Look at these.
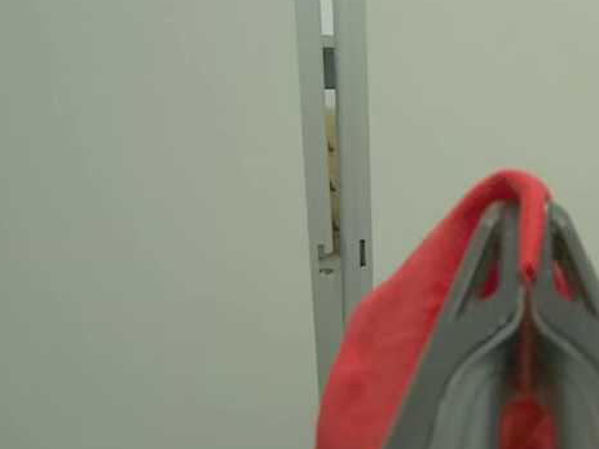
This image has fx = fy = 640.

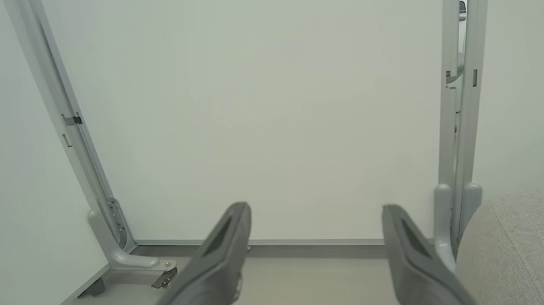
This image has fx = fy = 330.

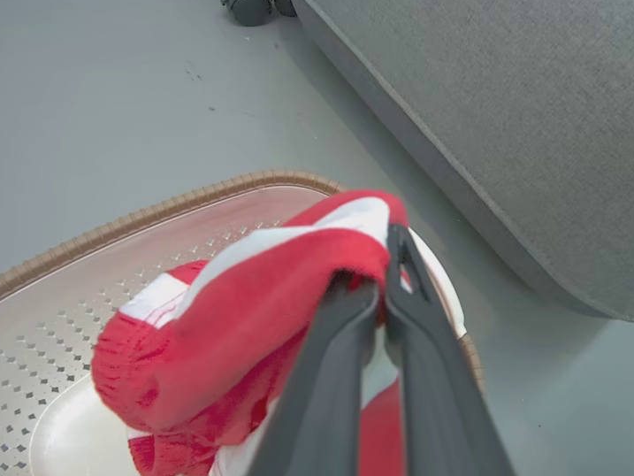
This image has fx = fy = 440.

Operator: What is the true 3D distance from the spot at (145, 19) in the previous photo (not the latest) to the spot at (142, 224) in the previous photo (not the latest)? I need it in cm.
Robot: 60.3 cm
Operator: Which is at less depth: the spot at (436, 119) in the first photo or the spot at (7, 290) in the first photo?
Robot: the spot at (7, 290) in the first photo
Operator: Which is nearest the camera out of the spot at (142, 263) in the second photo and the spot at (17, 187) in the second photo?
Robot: the spot at (17, 187) in the second photo
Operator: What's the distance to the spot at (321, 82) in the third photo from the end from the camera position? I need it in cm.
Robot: 77.5 cm
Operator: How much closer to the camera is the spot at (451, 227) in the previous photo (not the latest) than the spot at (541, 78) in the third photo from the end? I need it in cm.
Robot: 11.7 cm
